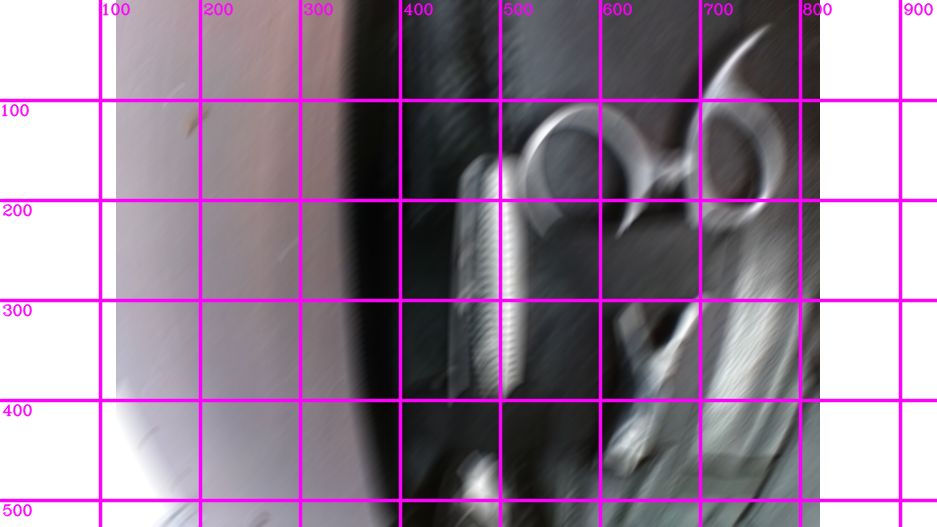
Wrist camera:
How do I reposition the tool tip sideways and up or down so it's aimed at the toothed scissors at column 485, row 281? 1 mm right; 53 mm up
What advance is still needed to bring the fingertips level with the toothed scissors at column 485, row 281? 8 mm
